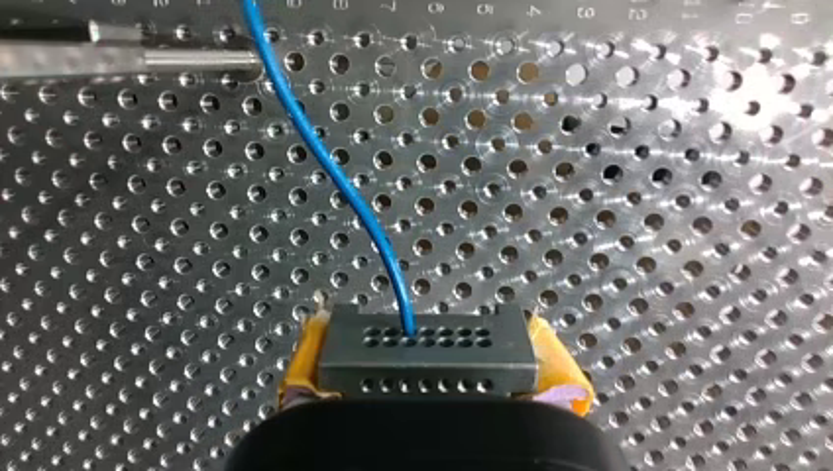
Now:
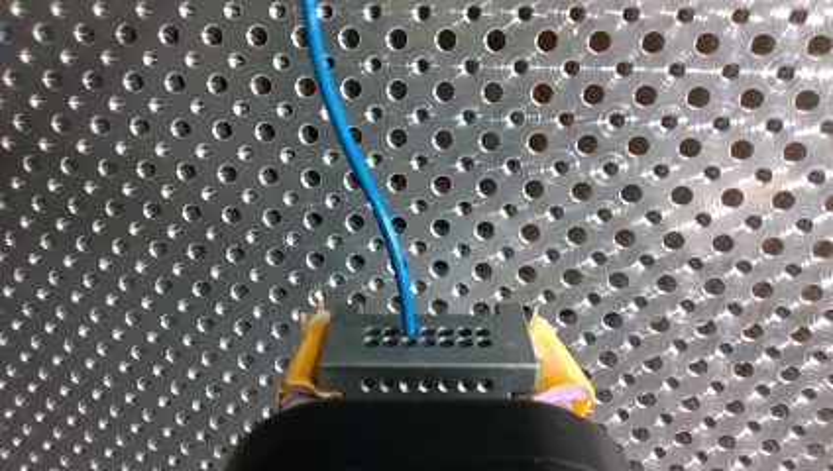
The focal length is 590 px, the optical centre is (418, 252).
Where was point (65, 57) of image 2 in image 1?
out of view
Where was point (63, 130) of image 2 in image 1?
out of view
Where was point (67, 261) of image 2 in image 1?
out of view
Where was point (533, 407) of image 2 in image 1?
on the gripper
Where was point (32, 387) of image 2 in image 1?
out of view
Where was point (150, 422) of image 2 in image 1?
out of view
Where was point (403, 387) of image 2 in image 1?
moved
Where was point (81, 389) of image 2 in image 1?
out of view
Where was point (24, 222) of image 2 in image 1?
out of view
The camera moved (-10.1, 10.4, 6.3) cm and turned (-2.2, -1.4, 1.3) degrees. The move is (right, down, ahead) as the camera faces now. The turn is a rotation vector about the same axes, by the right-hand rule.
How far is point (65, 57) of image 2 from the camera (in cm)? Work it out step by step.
Match in image 1: out of view, so can't triangulate
Depth by eye ≈ 26.7 cm
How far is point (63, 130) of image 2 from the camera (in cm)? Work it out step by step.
Match in image 1: out of view, so can't triangulate
Depth by eye ≈ 28.1 cm
